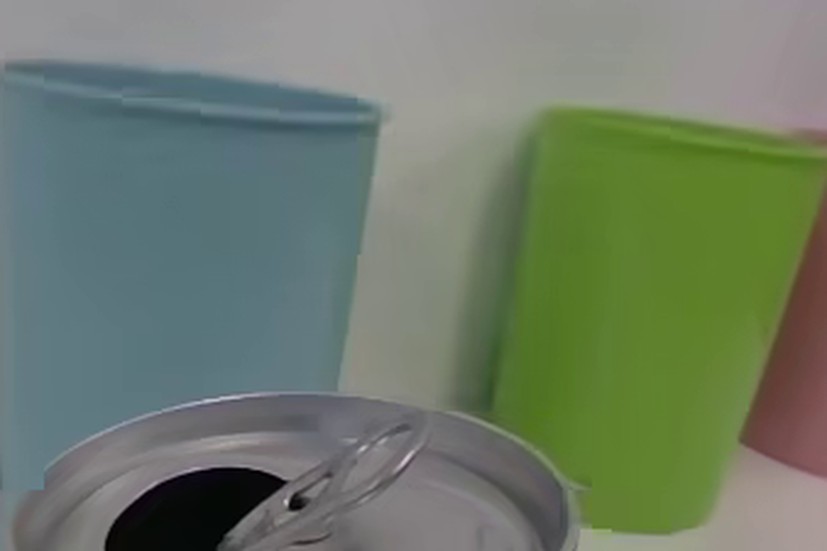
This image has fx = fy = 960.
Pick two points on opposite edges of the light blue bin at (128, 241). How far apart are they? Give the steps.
True span: about 14.0 cm
Edge pixels: (3, 286), (353, 286)
Span in the image = 353 - 3 = 350 px
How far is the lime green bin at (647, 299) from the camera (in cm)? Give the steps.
True span: about 14.6 cm
Edge pixels: (513, 301), (771, 344)
Span in the image = sqrt((771 - 513)^2 + (344 - 301)^2) = 262 px
Distance from the camera = focal length * true span / span in the image = 960 * 14.6 / 262 = 53.5 cm
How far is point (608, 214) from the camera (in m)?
0.509
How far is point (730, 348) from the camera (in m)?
0.522
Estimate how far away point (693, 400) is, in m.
0.530
